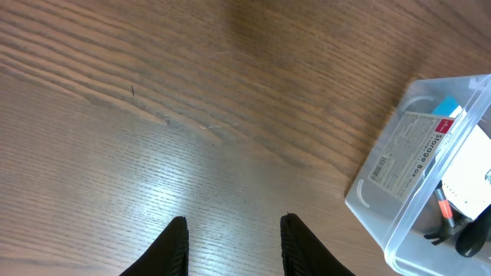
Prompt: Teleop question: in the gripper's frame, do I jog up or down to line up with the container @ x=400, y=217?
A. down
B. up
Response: A

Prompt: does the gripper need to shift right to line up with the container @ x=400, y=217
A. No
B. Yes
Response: B

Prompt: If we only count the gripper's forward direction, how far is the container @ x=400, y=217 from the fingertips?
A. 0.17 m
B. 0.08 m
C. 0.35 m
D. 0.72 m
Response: B

